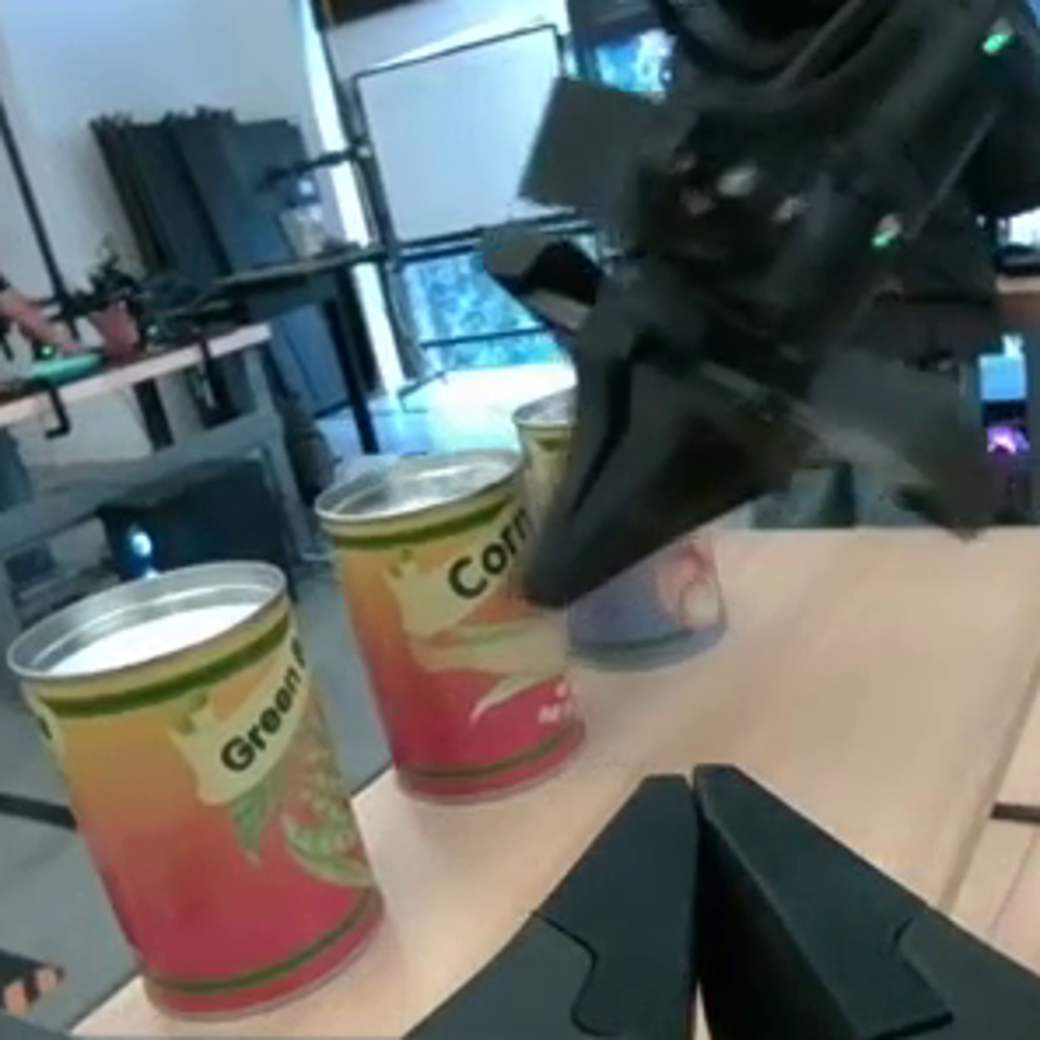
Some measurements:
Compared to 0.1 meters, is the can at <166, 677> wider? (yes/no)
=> No.
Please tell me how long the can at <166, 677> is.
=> 0.115 meters end to end.
